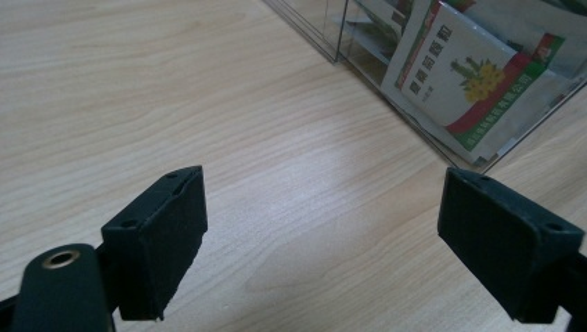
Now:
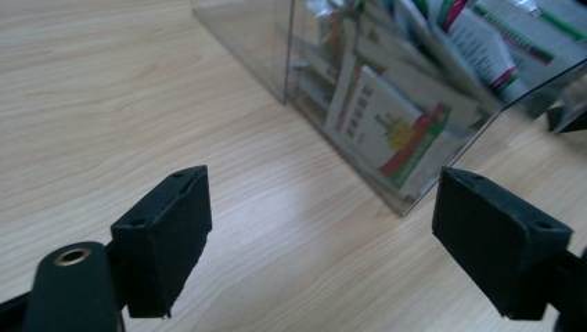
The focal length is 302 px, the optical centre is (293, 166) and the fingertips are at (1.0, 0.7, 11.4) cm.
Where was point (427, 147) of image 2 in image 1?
[519, 93]
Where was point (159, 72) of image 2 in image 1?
[203, 29]
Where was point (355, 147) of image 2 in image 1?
[418, 104]
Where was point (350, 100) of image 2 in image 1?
[420, 47]
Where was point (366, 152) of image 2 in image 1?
[432, 109]
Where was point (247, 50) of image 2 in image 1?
[294, 9]
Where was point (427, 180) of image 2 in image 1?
[508, 138]
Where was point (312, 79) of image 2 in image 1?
[368, 34]
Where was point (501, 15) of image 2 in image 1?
out of view
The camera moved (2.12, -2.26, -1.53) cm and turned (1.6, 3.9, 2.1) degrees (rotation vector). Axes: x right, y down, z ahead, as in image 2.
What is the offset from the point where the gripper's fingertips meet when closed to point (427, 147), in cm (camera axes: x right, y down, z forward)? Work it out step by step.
Same point in image 1: (519, 93)
Lens distortion: small
Without the rotation = (519, 93) rotated by (-1.6, -3.9, -2.1) degrees = (485, 98)
Shift in x = 485 - 427 = 58 px
Pixels from centre = 485 - 293 = 192 px
Depth = (focal length · move right - pixels from centre · move ahead) / shift = (302 · 2.12 - 192 · (-1.53)) / 58 = (640.24 - (-293.76)) / 58 = 934 / 58 = 16.1 cm
Right of the camera = (x - centre x) · depth / focal length = (427 - 293) · 16.1 / 302 = 7.1 cm
Down from the camera = (y - centre y) · depth / focal length = (147 - 166) · 16.1 / 302 = -1.0 cm
From the fingertips = (right, down, depth) - fingertips = (7.1, -1.0, 16.1) - (1.0, 0.7, 11.4) = (6.1, -1.7, 4.7) cm
Would closing now pinch that exact spot? no
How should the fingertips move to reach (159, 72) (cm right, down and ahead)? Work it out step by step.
Same point in image 1: (203, 29)
Lens distortion: small
Without the rotation = (203, 29) rotated by (-1.6, -3.9, -2.1) degrees = (176, 40)
Shift in y = 40 - 72 = -32 px
Pixels from centre = 40 - 166 = -126 px
Depth = (focal length · move down - pixels from centre · move ahead) / shift = (302 · (-2.26) - (-126) · (-1.53)) / (-32) = (-682.52 - 192.78) / (-32) = -875.3 / (-32) = 27.4 cm
Right of the camera ≈ -12.3 cm
Down from the camera ≈ -8.6 cm
From the fingertips = (right, down, depth) - fingertips = (-12.3, -8.6, 27.4) - (1.0, 0.7, 11.4) = (-13.3, -9.3, 16.0) cm
Would closing now pinch that exact spot? no
